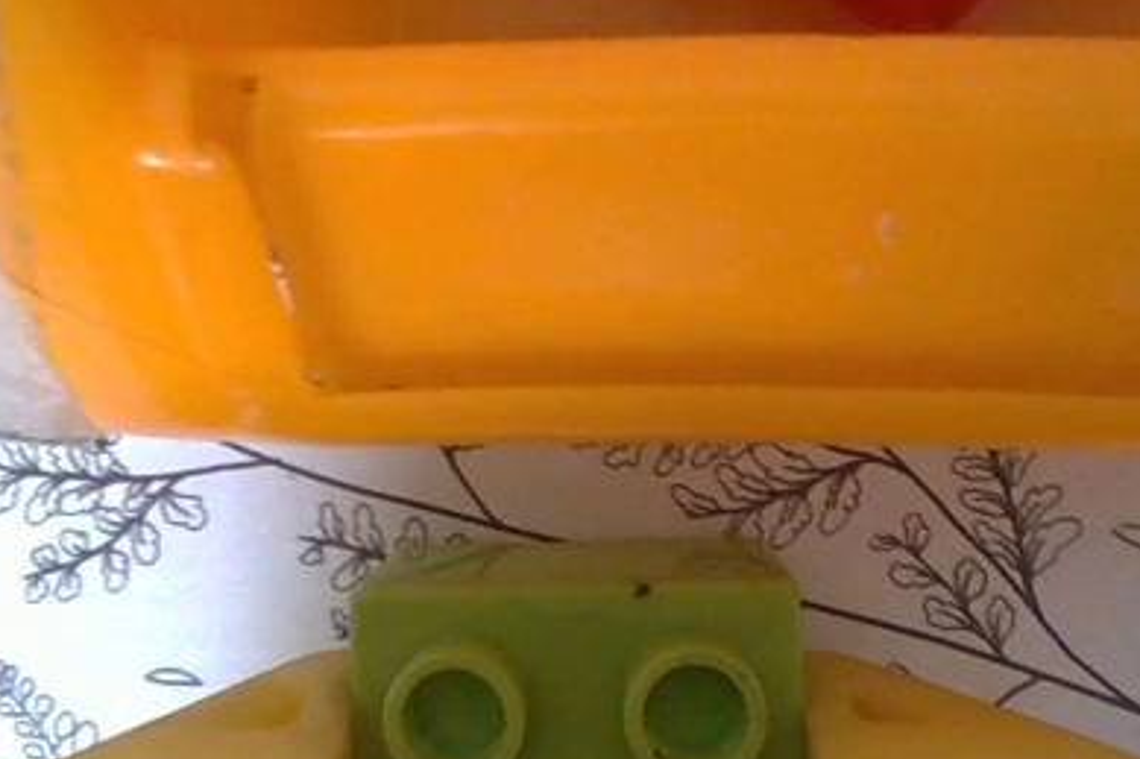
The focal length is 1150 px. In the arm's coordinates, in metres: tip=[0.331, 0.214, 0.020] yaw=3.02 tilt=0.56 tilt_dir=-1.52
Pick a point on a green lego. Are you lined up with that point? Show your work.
Green lego: pixel (578, 745)
Where the gripper would land: (577, 710)
Offset right in the picture ≈ 0.002 m
Offset up in the picture ≈ 0.001 m
Picture right, in the arm's axes = (cos(yaw), sin(yaw)) = (cos(3.02), sin(3.02)) = (-0.993, 0.121)
Picture up, in the arm's axes = (-sin(yaw), cos(yaw)) = (-0.121, -0.993)
Move = offset right × picture right + offset up × picture up = 0.002 × (-0.993, 0.121) + 0.001 × (-0.121, -0.993) = (-0.002, -0.001) m
New position = tip + move = (0.331, 0.214) + (-0.002, -0.001) = (0.329, 0.213) m
Distance to move = √((-0.002)² + (-0.001)²) = 0.002 m
Lined up (within 0.02 m)? 0.002 < 0.02, so yes
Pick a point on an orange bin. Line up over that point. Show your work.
Orange bin: pixel (848, 203)
Where the gripper would land: (577, 710)
Offset right in the picture ≈ 0.019 m
Offset up in the picture ≈ 0.035 m
Picture right, in the arm's axes = (cos(yaw), sin(yaw)) = (cos(3.02), sin(3.02)) = (-0.993, 0.121)
Picture up, in the arm's axes = (-sin(yaw), cos(yaw)) = (-0.121, -0.993)
Move = offset right × picture right + offset up × picture up = 0.019 × (-0.993, 0.121) + 0.035 × (-0.121, -0.993) = (-0.023, -0.032) m
New position = tip + move = (0.331, 0.214) + (-0.023, -0.032) = (0.308, 0.182) m
Distance to move = √((-0.023)² + (-0.032)²) = 0.039 m
Lined up before moving (within 0.02 m)? 0.039 ≥ 0.02, so no
